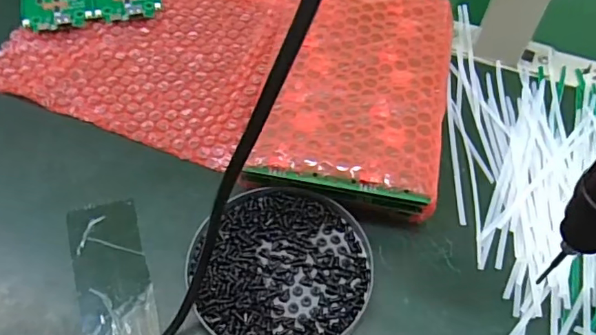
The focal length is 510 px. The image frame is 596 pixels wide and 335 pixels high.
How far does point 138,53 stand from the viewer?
437 millimetres

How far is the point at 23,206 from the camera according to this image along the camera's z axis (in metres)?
0.351

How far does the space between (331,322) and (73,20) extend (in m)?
0.344

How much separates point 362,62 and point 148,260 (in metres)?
0.205

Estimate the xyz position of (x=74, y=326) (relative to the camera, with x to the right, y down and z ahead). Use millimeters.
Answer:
(-134, 96, 304)

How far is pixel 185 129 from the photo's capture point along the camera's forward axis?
391 millimetres

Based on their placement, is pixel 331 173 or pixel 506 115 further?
pixel 506 115

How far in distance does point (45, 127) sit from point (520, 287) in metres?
0.355

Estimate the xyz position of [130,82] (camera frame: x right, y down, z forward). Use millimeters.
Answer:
(-134, -68, 418)

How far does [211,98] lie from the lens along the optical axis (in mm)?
411

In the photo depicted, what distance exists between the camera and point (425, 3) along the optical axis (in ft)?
1.373

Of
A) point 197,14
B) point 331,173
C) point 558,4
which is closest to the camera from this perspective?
point 331,173

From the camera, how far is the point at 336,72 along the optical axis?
0.370 meters

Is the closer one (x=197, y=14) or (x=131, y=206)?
(x=131, y=206)

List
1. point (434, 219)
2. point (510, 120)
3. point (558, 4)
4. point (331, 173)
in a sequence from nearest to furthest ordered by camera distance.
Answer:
point (331, 173) < point (434, 219) < point (510, 120) < point (558, 4)

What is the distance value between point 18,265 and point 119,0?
0.840 feet

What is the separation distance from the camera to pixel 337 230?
334mm

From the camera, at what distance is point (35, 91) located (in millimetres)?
406

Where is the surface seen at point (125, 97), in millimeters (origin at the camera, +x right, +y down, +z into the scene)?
(-136, -55, 410)

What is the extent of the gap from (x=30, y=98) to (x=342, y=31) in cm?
24.5

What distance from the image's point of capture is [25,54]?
430 millimetres
